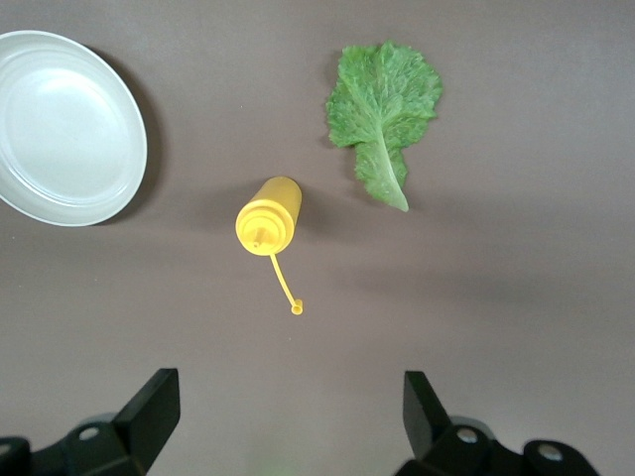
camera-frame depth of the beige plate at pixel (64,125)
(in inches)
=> About 16.4 in
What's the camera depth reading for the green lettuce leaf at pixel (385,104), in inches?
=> About 15.5 in
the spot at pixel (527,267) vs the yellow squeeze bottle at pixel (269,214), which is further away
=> The spot at pixel (527,267)
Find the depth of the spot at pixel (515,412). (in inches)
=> About 21.1 in
